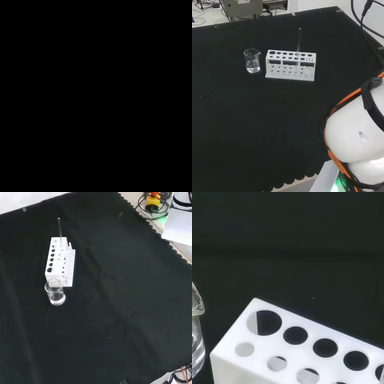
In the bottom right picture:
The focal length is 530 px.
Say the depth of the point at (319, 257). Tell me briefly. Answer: Approximately 65.2 centimeters.
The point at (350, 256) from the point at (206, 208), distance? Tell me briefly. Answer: About 20.5 centimeters, straight-line.
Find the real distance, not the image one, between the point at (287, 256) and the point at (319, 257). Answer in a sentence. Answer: My estimate is 4.0 centimeters.
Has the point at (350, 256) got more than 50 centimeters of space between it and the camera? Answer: yes
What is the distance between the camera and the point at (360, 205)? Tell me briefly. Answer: Around 72.3 centimeters.
